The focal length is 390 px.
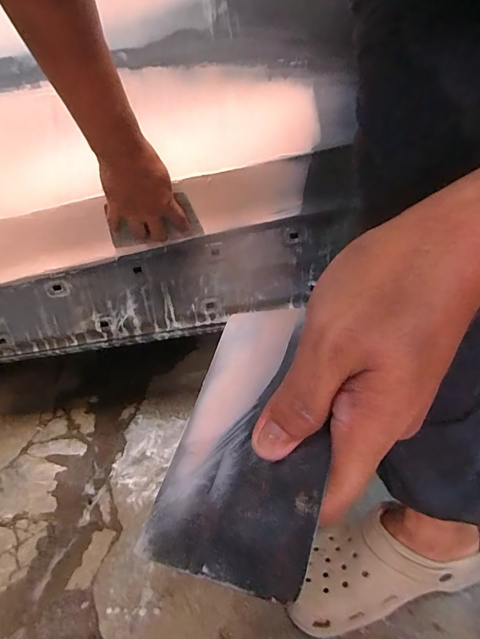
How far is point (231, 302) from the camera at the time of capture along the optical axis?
698 millimetres

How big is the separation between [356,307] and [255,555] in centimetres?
10.2

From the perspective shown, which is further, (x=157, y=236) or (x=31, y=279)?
(x=31, y=279)

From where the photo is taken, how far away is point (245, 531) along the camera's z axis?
0.514ft

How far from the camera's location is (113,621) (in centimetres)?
50.4

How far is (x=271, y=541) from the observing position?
147 millimetres

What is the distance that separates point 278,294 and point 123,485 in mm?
456

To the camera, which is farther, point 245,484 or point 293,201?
point 293,201

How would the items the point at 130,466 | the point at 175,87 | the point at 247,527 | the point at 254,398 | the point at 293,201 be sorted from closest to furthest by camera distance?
the point at 247,527 → the point at 254,398 → the point at 175,87 → the point at 293,201 → the point at 130,466

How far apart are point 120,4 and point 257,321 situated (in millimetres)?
492

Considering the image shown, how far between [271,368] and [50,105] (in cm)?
52.3

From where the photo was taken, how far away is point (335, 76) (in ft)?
1.723

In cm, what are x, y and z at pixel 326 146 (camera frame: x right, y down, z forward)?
(12.3, -24.6, 54.9)

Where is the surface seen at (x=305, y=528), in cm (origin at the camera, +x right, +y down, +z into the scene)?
(2.4, 7.7, 14.1)

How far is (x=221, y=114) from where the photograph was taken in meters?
0.541

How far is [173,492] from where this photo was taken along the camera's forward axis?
197 mm

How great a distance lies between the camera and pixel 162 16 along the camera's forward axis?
0.495m

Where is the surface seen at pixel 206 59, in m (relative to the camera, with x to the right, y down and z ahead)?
(-0.044, -0.349, 0.518)

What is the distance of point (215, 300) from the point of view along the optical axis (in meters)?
0.691

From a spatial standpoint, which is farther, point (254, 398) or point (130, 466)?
point (130, 466)

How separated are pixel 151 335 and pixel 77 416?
383mm

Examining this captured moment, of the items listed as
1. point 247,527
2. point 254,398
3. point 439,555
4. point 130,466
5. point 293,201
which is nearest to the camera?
point 247,527

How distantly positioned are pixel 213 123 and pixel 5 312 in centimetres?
46.2
